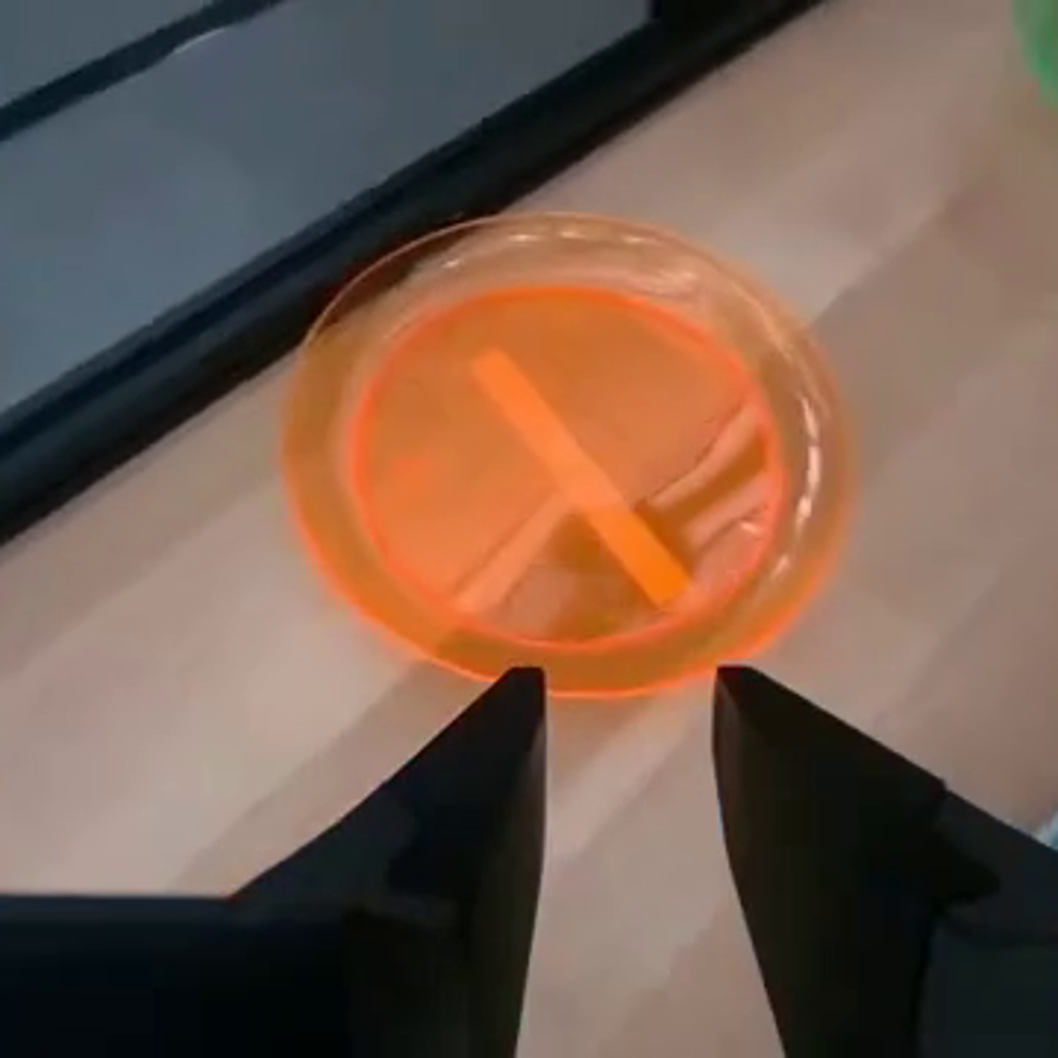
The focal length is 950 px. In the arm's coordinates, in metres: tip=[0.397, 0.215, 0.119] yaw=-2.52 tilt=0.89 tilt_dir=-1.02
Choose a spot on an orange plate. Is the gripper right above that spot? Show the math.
Orange plate: pixel (565, 454)
Going straight down, the gripper lands at: (536, 901)
Gap right in the image ~ 0.008 m
Gap up in the image ~ 0.121 m
Image right, in the arm's axes = (cos(yaw), sin(yaw)) = (cos(-2.52), sin(-2.52)) = (-0.813, -0.582)
Image up, in the arm's axes = (-sin(yaw), cos(yaw)) = (0.582, -0.813)
Move = gap right * image right + gap up * image up = 0.008 * (-0.813, -0.582) + 0.121 * (0.582, -0.813) = (0.064, -0.103) m
New position = tip + move = (0.397, 0.215) + (0.064, -0.103) = (0.461, 0.112) m
Length of the move = sqrt(0.064**2 + (-0.103)**2) = 0.121 m
Lined up (within 0.02 m)? 0.121 >= 0.02, so no
